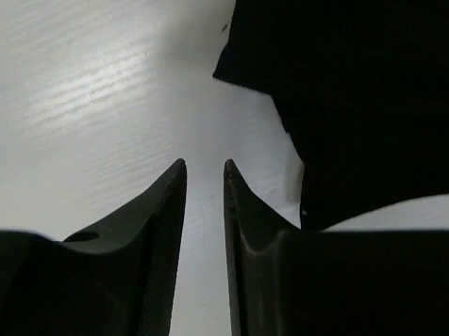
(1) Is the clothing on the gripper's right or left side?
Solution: right
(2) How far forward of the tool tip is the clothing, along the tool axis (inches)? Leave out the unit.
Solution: 3.4
